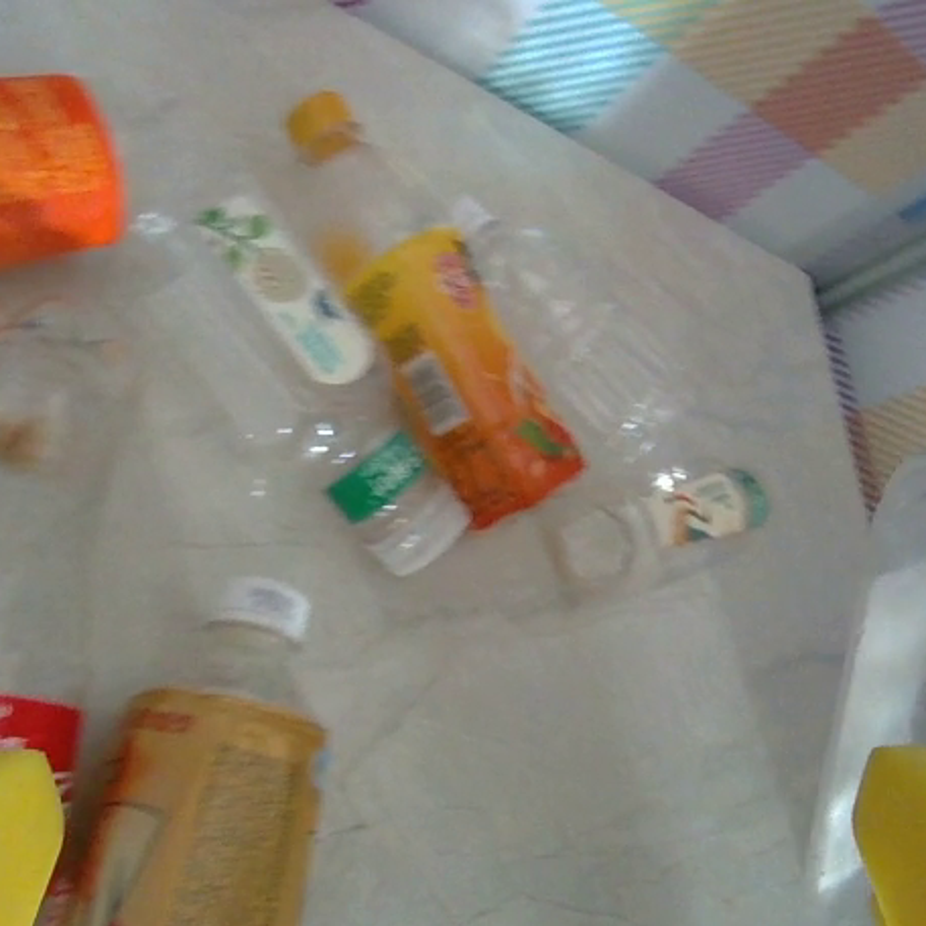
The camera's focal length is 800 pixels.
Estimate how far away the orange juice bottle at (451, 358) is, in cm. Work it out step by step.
Physical size ~ 20.0 cm
Edges: (309, 100), (531, 504)
Size in pixels = sqrt((531 - 309)**2 + (504 - 100)**2) = 461 px
Depth = focal length * physical size / size in pixels = 800 * 20.0 / 461 = 34.7 cm
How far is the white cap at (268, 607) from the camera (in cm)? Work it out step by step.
Physical size ~ 3.0 cm
Edges: (222, 596), (309, 617)
Size in pixels = sqrt((309 - 222)**2 + (617 - 596)**2) = 89 px
Depth = focal length * physical size / size in pixels = 800 * 3.0 / 89 = 27.0 cm
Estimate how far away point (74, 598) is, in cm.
26.5
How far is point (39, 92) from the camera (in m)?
0.24
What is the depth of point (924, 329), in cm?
69.4
